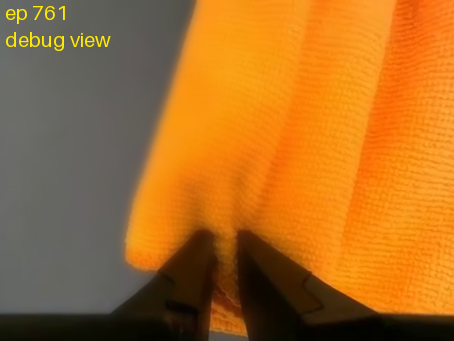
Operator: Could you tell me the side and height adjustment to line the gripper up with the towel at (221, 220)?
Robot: left: 0.000 m, then up: 0.009 m
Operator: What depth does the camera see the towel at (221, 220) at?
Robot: 0.106 m
